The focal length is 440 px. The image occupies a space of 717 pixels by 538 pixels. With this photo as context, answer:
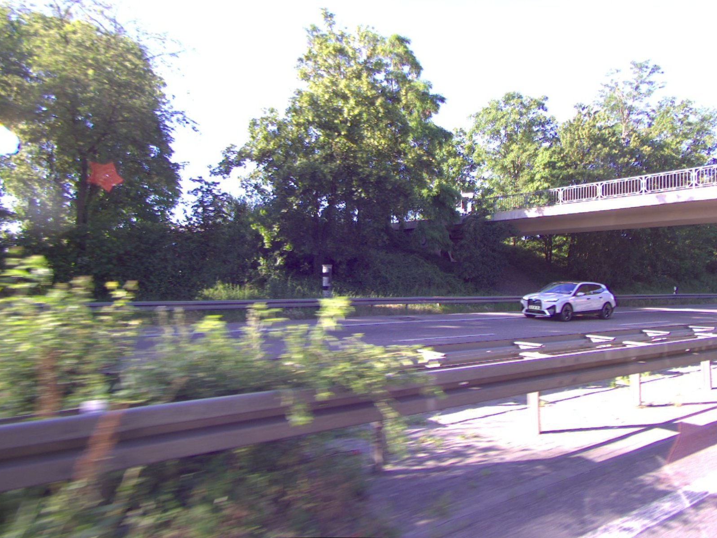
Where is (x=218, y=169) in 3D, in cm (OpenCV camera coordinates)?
(-579, -393, 1786)

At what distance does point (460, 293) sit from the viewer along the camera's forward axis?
23.0 m

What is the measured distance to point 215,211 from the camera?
19032 millimetres

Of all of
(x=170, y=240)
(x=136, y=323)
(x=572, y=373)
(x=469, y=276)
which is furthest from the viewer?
(x=469, y=276)

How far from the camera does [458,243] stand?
28.5 meters

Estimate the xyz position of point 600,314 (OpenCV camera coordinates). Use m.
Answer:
(11.23, 2.05, 21.27)

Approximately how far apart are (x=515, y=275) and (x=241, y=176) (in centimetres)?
2274

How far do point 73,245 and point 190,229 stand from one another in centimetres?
440

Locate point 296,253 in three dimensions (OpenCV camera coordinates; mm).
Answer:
(-3785, -912, 26458)

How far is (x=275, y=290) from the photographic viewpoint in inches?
765

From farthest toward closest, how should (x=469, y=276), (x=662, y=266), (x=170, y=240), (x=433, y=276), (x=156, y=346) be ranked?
(x=662, y=266)
(x=469, y=276)
(x=433, y=276)
(x=170, y=240)
(x=156, y=346)

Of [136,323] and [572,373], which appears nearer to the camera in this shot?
[136,323]

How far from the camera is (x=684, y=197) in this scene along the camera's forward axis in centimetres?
2320

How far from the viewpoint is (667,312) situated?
76.4 feet

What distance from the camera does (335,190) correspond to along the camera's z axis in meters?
19.6

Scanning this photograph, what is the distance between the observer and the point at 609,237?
3577 cm

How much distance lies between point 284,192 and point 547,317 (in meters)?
12.3

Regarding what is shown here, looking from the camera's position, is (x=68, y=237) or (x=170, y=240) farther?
(x=170, y=240)

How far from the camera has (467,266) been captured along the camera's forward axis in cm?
2843

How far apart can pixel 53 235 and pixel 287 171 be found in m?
8.92

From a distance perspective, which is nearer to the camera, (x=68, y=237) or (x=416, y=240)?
(x=68, y=237)

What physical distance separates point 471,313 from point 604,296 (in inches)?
258

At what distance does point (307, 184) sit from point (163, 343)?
1641 cm
